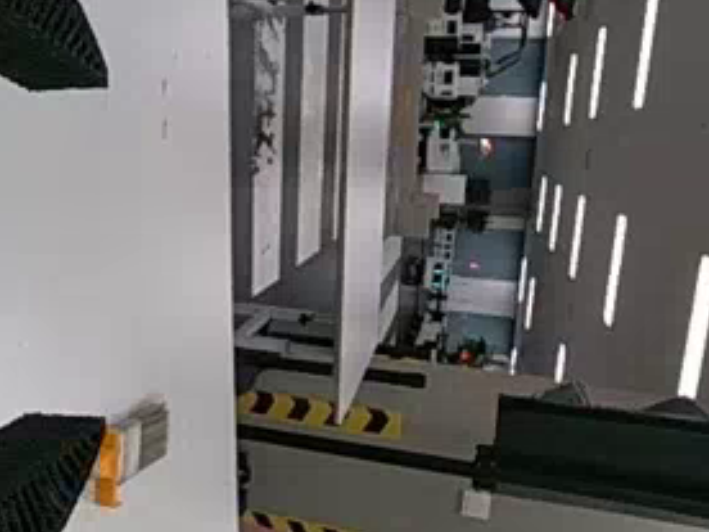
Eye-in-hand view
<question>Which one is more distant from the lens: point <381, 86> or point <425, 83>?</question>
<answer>point <425, 83></answer>
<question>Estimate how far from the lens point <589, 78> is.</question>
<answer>8.81 metres</answer>
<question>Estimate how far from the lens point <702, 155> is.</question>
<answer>4.40 metres</answer>
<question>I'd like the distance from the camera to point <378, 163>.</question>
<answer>1.61 metres</answer>
